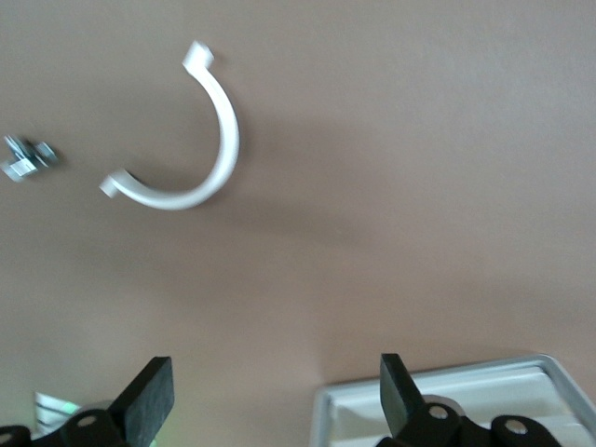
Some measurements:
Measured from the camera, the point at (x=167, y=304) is 479 millimeters away.
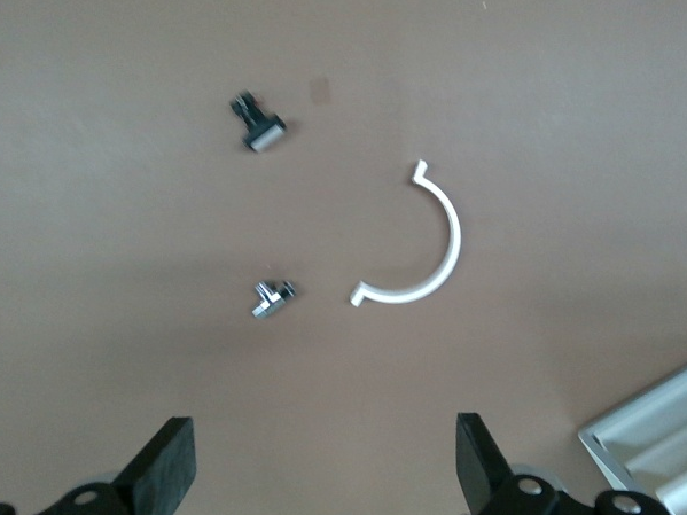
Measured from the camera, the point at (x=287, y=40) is 526 millimeters away.
